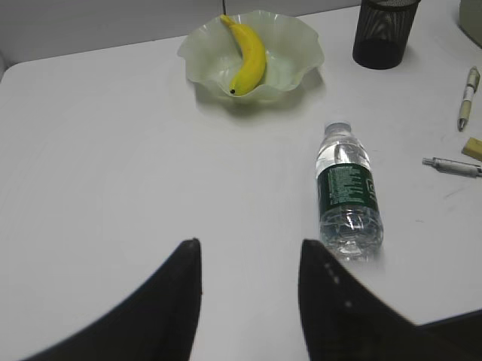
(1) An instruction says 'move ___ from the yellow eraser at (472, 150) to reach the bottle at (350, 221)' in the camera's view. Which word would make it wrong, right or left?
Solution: Right
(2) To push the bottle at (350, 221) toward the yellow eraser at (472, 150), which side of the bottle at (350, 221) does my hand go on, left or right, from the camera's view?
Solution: Left
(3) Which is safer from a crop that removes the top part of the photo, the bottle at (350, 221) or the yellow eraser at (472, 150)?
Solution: The bottle
